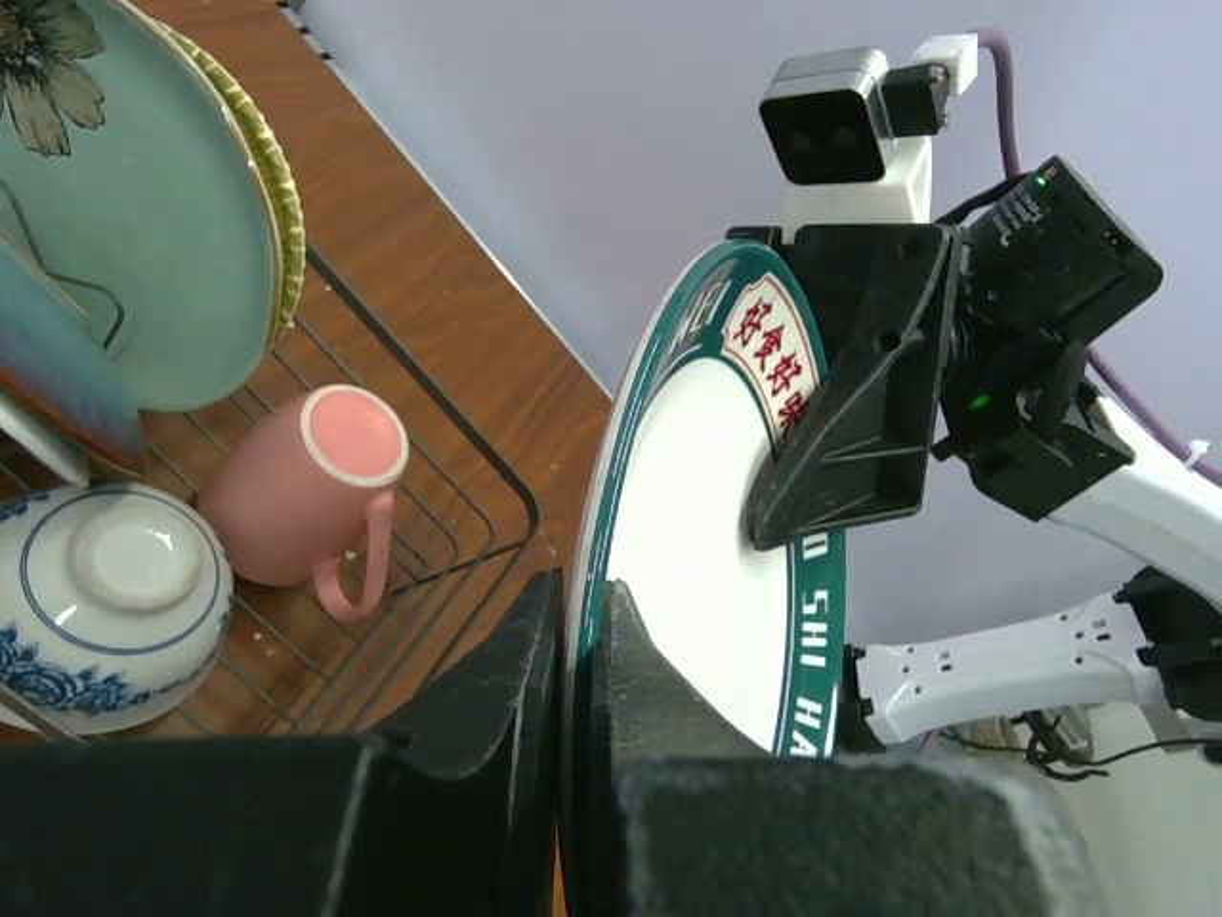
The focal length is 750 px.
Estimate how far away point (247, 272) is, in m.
0.336
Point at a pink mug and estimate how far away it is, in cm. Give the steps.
Location: (308, 482)
Opposite edges: (233, 453), (392, 522)
Size in pixels = √((392 − 233)² + (522 − 453)²) = 173 px
True size ≈ 8.8 cm
Depth = focal length × true size ÷ size in pixels = 750 × 8.8 ÷ 173 = 38.2 cm
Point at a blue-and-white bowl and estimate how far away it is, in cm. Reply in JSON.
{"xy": [117, 577], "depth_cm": 30.1}
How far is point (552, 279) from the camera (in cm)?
82.1
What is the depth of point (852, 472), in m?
0.255
